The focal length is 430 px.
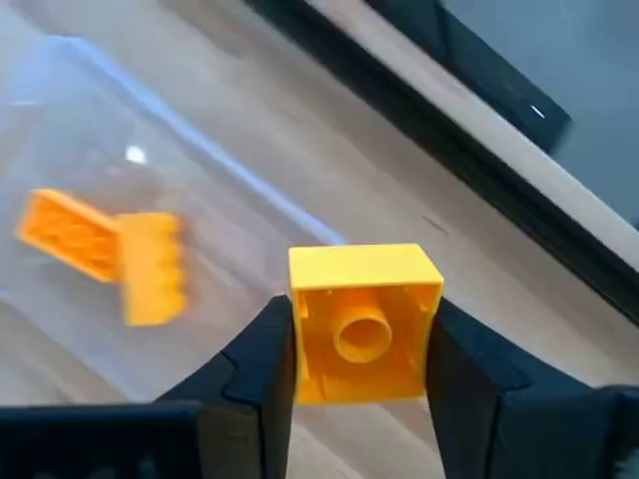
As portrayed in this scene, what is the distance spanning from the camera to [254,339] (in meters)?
0.080

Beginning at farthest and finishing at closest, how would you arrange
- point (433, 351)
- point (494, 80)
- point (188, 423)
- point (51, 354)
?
point (51, 354) > point (494, 80) > point (433, 351) > point (188, 423)

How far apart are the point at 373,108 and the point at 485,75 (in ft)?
0.229

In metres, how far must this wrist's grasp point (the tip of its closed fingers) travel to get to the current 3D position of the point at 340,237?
0.164

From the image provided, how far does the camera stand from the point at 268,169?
272 mm

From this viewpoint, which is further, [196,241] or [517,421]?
[196,241]

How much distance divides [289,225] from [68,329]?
165mm

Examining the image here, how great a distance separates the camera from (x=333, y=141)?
0.269 m

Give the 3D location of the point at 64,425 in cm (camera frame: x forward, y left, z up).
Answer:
(3.5, 2.1, -1.5)

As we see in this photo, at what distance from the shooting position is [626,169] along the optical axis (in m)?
0.262

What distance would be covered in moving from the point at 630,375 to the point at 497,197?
0.139 meters

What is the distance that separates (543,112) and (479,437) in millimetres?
248

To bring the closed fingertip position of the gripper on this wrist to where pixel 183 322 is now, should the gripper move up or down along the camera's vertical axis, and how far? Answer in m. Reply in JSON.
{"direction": "down", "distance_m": 0.036}

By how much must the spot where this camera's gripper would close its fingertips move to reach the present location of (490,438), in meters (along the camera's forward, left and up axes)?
(-0.045, -0.017, -0.011)

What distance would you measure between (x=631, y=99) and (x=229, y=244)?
25.9 cm

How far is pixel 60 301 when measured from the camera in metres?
0.283

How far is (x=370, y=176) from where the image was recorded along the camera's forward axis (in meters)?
0.270

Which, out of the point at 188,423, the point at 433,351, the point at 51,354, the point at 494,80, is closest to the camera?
the point at 188,423

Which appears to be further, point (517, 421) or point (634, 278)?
point (634, 278)

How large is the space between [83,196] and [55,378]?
125 mm

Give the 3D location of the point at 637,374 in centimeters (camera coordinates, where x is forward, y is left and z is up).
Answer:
(27.0, -19.7, -8.4)

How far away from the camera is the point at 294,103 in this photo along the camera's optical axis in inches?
10.59

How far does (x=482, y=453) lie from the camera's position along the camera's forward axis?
0.068m

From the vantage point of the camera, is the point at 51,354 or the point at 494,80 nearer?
the point at 494,80

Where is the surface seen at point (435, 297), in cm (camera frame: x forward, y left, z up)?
(9.0, -2.4, -1.2)

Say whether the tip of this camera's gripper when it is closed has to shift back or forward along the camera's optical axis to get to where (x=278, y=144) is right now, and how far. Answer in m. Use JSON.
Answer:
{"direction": "forward", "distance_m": 0.162}

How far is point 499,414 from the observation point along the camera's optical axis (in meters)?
0.062
